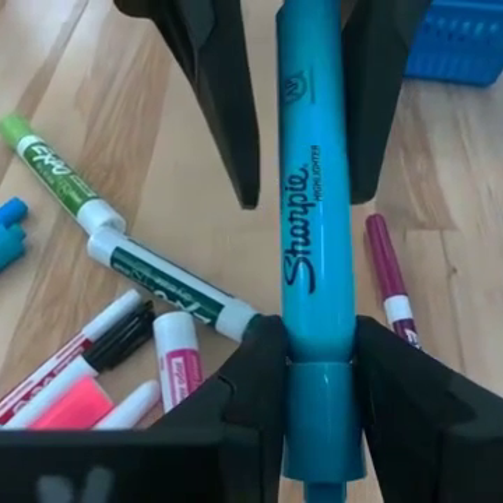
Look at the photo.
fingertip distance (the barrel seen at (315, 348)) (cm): 1.6
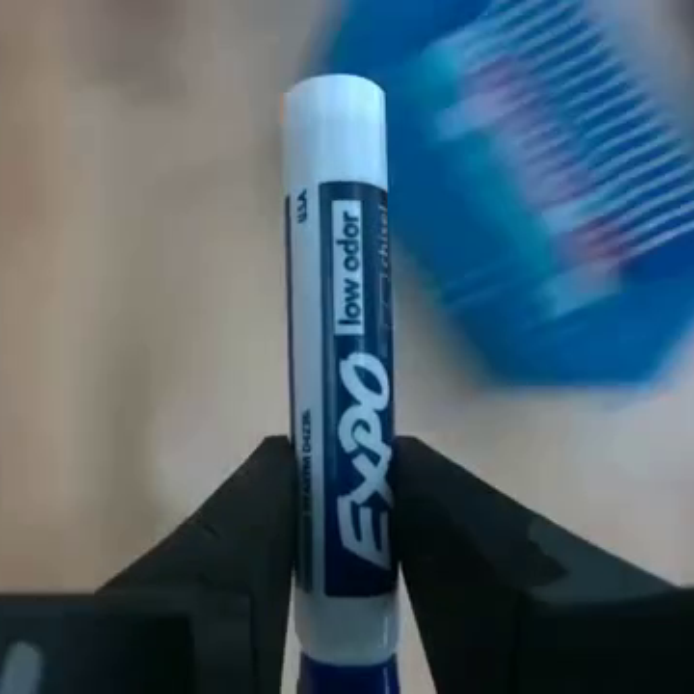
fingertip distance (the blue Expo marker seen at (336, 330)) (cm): 2.7
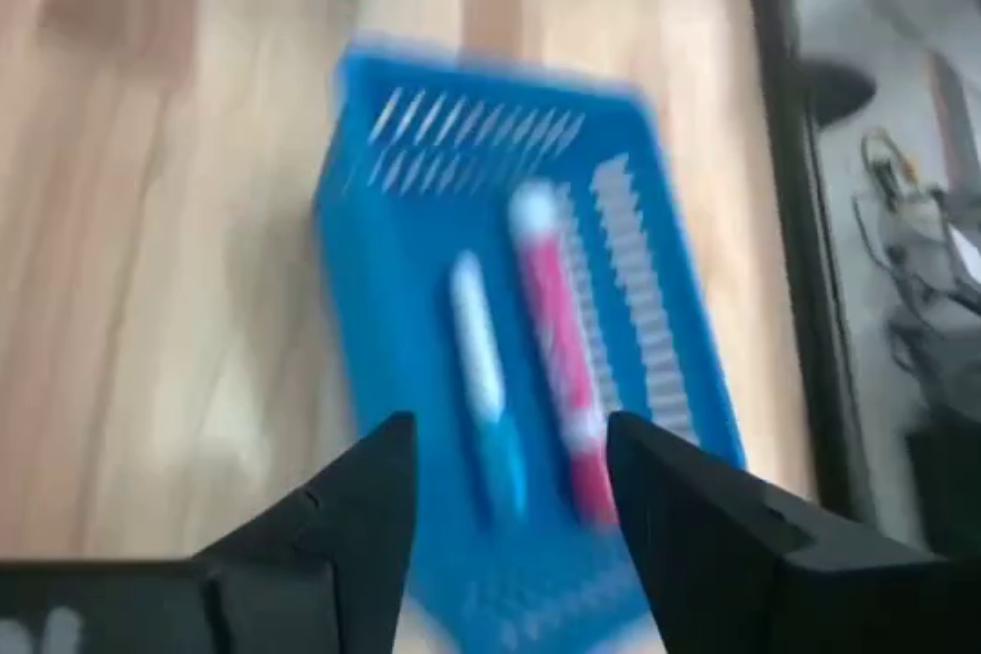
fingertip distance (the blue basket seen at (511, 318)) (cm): 10.9
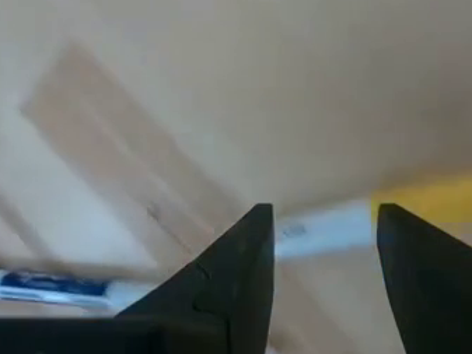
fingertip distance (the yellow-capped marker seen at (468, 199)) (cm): 3.9
